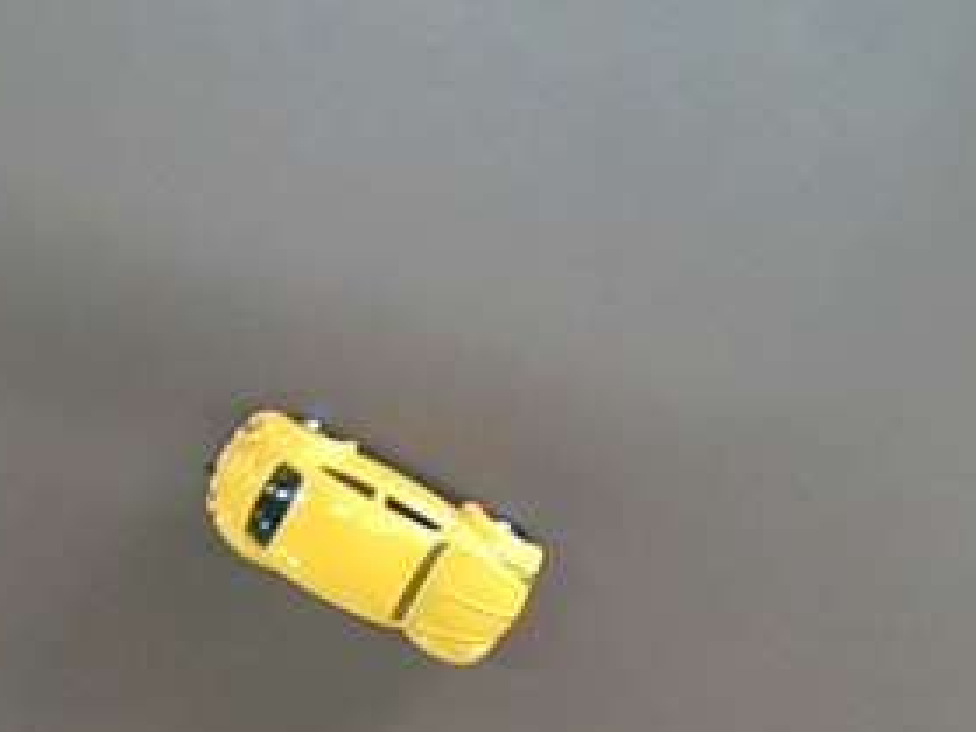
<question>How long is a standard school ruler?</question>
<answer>A standard school ruler is about 30 centimetres long.</answer>
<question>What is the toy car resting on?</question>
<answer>A plain grey surface</answer>
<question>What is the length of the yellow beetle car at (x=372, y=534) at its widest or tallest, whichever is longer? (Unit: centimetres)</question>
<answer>10.6</answer>
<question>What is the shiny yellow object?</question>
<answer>It is a toy car shaped like a Beetle.</answer>
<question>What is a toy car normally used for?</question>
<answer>Playing or collecting</answer>
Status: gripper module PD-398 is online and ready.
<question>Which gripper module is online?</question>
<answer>PD-398</answer>
